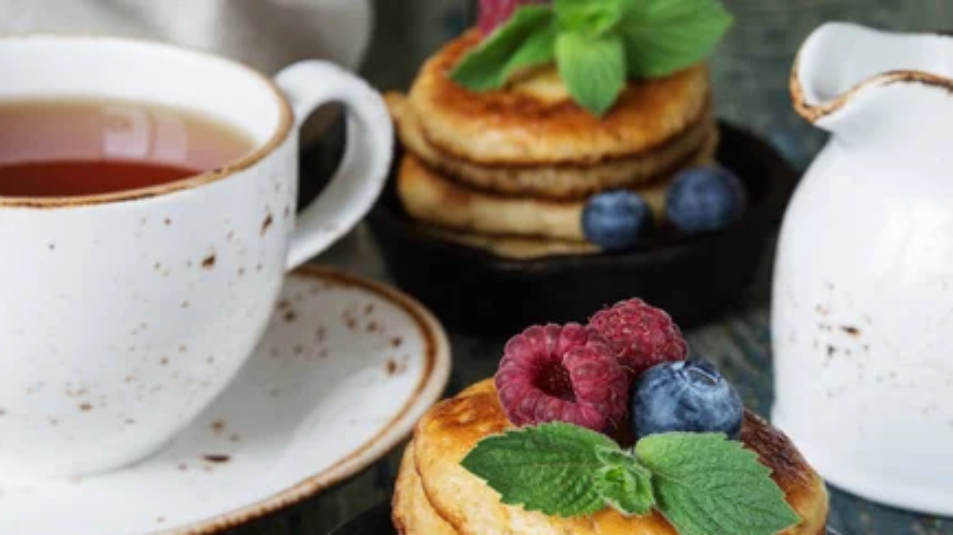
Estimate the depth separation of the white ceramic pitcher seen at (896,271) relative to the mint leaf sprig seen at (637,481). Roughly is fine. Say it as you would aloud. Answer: ten centimetres
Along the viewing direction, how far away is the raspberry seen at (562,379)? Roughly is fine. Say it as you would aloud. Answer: forty-two centimetres
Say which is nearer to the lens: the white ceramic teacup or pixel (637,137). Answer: the white ceramic teacup
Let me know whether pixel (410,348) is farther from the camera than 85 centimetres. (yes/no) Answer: no
